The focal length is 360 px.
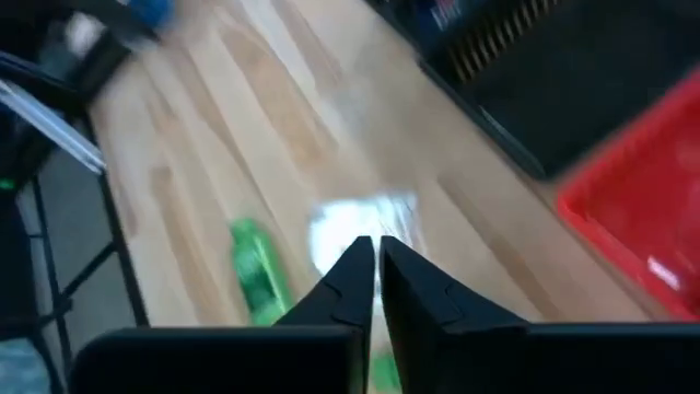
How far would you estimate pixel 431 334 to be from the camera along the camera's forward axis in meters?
0.062

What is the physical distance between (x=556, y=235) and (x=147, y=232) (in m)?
0.398

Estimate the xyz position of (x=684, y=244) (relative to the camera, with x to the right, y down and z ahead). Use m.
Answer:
(0.180, 0.026, 0.190)

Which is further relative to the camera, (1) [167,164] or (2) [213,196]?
(1) [167,164]

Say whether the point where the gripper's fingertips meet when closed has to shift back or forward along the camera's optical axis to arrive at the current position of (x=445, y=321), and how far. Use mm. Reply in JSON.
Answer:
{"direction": "back", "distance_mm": 50}

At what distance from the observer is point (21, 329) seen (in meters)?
1.815

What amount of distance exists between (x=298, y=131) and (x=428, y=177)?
0.430 ft

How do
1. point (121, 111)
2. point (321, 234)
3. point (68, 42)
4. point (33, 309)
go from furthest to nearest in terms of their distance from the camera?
point (33, 309) > point (68, 42) > point (121, 111) > point (321, 234)

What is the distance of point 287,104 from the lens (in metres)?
0.341

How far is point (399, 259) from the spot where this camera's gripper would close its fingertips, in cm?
2.3

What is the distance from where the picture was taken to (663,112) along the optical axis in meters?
0.162

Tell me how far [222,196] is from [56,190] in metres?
2.524

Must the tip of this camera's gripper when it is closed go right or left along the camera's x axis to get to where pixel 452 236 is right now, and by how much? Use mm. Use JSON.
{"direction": "right", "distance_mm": 61}

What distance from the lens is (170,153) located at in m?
0.408

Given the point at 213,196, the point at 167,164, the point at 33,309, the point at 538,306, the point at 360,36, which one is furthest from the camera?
the point at 33,309

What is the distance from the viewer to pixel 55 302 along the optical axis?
1964 millimetres

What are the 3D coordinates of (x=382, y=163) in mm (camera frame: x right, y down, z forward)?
(26, -26, 283)

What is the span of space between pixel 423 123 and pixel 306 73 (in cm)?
13.1

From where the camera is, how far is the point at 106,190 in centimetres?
45.3

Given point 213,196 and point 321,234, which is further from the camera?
point 213,196

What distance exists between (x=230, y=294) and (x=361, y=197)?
0.506 feet

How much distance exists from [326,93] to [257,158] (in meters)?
0.091

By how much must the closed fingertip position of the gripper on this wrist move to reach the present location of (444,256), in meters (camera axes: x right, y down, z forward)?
(0.056, 0.023, 0.139)

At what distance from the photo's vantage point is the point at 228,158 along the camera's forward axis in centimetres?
36.4

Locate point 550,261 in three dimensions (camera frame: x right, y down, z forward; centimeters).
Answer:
(12.4, 4.0, 21.9)

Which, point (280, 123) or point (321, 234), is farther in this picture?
point (280, 123)

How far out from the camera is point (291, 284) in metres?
0.299
